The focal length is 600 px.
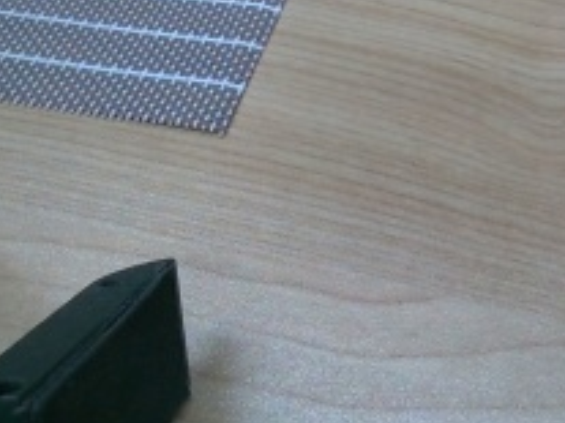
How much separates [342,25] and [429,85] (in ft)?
0.090

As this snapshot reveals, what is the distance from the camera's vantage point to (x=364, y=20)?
0.141 m

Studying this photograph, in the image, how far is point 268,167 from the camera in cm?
12.4

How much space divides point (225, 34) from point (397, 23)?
4.0 cm

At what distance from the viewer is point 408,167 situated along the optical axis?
0.119 m

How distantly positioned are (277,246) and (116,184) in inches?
1.45

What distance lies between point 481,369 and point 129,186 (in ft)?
0.256

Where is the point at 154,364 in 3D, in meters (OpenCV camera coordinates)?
(-0.016, 0.020, 0.080)

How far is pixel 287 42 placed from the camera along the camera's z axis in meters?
0.141

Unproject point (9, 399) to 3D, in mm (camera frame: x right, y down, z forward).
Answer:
(-25, 18, 60)

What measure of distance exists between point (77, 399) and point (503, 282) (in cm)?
7.2

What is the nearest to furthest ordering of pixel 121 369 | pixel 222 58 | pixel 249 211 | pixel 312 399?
pixel 121 369, pixel 312 399, pixel 249 211, pixel 222 58

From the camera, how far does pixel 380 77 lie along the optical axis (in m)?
0.132

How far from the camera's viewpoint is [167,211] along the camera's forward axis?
12.3 centimetres

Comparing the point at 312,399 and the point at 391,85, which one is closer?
the point at 312,399

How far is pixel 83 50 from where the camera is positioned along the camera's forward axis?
14.9 cm

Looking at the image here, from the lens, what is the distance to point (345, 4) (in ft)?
0.476

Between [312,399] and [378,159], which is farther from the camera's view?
[378,159]

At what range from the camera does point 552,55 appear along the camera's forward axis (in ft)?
0.419

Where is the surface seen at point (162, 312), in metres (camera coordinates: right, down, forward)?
(-0.016, 0.014, 0.083)

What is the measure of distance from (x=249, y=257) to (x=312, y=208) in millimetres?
15

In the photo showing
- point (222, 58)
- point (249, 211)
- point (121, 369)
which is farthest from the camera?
point (222, 58)

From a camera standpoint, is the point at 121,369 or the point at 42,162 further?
the point at 42,162
